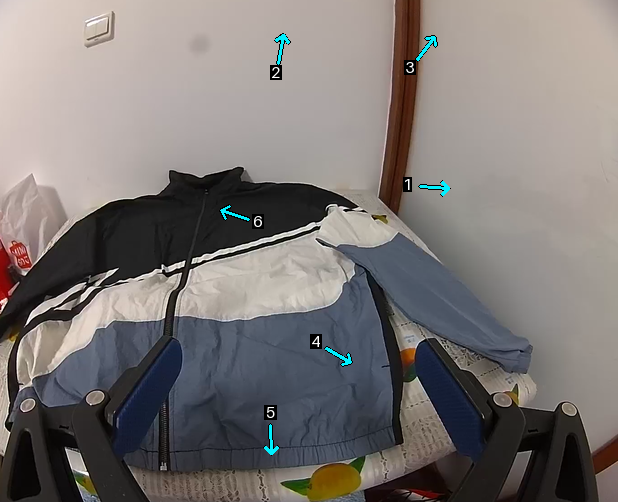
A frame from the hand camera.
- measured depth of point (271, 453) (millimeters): 213
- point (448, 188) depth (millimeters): 614
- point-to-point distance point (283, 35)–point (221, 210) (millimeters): 475
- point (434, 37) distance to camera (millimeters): 491
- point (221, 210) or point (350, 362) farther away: point (221, 210)
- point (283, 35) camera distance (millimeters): 544
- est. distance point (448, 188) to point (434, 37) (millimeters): 398
